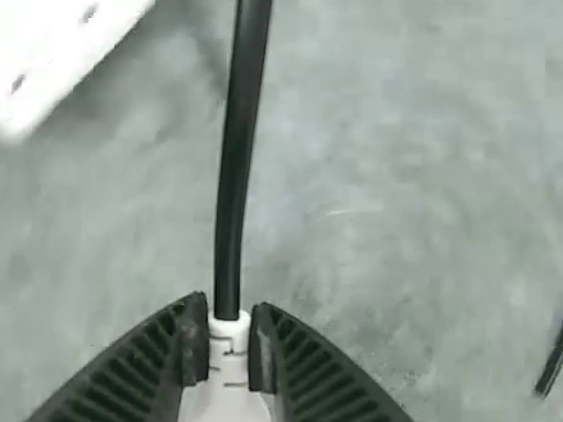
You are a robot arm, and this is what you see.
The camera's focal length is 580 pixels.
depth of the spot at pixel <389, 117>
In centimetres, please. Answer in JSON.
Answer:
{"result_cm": 18.2}
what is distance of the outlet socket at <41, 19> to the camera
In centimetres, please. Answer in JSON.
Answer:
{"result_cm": 12.7}
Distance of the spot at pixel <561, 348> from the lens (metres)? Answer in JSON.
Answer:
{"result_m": 0.213}
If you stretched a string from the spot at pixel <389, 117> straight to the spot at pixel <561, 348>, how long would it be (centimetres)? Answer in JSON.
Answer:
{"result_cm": 10.9}
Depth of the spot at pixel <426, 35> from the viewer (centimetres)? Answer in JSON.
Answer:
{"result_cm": 18.2}
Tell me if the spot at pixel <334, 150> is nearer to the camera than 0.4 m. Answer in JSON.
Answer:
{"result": true}
